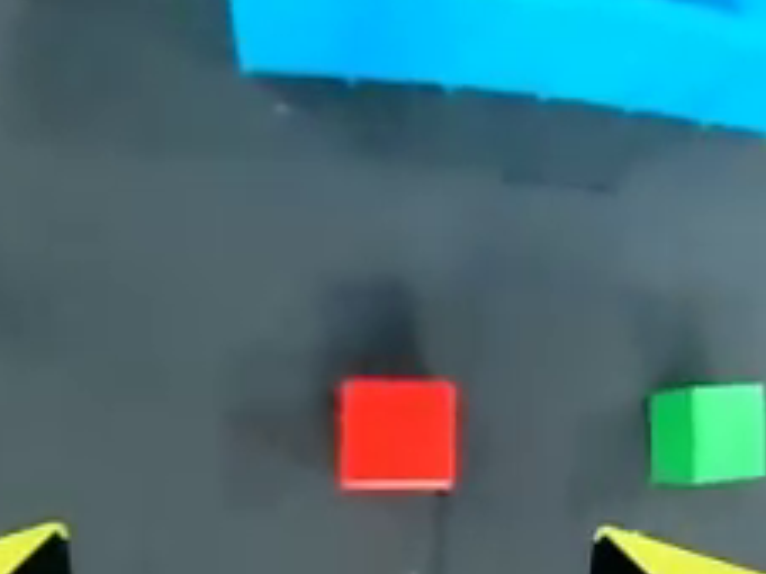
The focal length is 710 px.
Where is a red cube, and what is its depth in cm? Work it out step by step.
Pixel: (399, 430)
Opposite edges: (335, 435), (460, 435)
Size in the image = 460 - 335 = 125 px
Physical size ≈ 3.4 cm
Distance = focal length * physical size / size in the image = 710 * 3.4 / 125 = 19.3 cm
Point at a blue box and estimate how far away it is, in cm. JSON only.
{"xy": [521, 55], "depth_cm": 21.6}
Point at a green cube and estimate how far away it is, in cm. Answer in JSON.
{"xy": [706, 430], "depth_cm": 19.4}
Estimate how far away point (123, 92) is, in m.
0.235
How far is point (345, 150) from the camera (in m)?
0.235
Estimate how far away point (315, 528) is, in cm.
20.7
